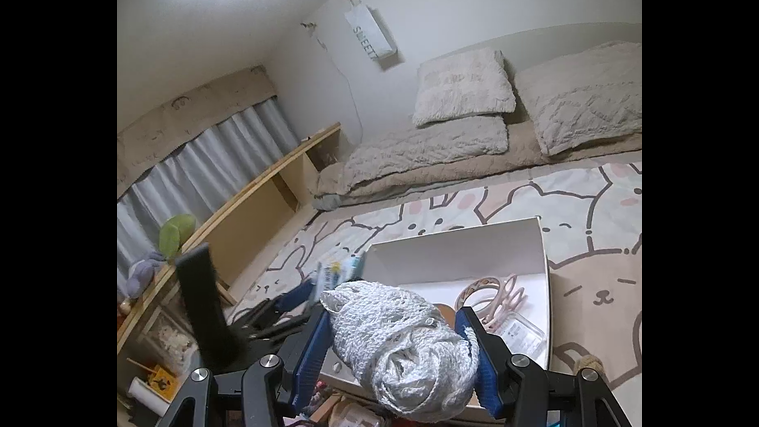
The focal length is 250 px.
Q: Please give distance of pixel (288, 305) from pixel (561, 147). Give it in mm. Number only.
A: 763
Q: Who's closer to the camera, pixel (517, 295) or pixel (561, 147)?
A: pixel (517, 295)
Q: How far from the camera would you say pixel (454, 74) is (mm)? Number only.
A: 827
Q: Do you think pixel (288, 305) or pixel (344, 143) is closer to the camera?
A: pixel (288, 305)
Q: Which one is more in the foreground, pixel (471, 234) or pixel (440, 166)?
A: pixel (471, 234)
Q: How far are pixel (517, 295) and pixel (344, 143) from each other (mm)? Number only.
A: 1305
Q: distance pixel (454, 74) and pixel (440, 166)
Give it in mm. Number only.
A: 383
